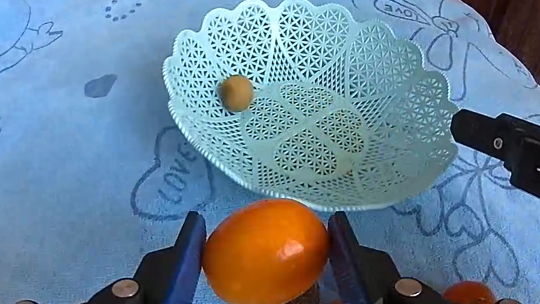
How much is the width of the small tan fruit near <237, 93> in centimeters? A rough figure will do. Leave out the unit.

3

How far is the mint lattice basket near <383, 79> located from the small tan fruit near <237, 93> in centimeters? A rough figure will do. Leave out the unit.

13

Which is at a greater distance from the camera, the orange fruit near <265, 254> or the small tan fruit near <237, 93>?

small tan fruit

